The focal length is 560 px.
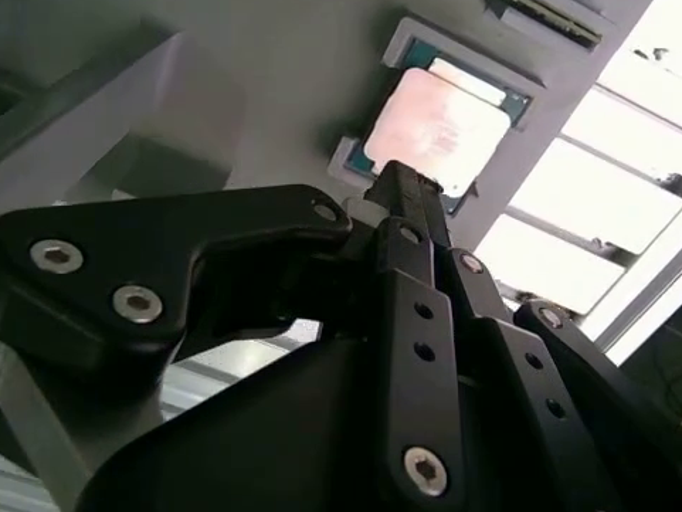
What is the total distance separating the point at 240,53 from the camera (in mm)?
202

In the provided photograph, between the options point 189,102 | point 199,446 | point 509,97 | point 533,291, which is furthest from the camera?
point 533,291

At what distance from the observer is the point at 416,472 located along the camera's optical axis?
0.063m

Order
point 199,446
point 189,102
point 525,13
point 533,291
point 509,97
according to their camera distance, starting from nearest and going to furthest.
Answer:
1. point 199,446
2. point 525,13
3. point 509,97
4. point 189,102
5. point 533,291

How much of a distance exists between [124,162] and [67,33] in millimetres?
53

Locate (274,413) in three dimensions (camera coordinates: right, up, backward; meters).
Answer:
(-0.008, -0.020, -0.072)

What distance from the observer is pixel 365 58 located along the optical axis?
7.86 inches

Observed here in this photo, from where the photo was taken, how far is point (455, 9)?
0.613 feet

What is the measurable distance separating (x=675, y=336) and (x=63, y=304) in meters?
1.523

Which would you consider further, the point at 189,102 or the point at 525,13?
the point at 189,102

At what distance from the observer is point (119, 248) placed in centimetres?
7.9

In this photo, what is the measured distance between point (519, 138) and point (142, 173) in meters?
0.153

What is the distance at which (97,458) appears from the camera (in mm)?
64

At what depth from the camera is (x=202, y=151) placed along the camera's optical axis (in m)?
0.226

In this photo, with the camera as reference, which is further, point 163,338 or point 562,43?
point 562,43

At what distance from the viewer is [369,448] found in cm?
6.5

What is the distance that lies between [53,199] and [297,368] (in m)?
0.100

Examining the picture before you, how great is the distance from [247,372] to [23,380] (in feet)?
0.789

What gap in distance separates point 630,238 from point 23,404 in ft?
0.783

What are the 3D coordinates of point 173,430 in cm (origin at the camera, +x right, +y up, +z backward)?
(-1.9, -2.0, -6.5)

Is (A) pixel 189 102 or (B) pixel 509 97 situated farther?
(A) pixel 189 102

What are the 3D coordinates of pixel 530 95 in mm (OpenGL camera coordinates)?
(66, 56, -191)

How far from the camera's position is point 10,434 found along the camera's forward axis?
0.080 m
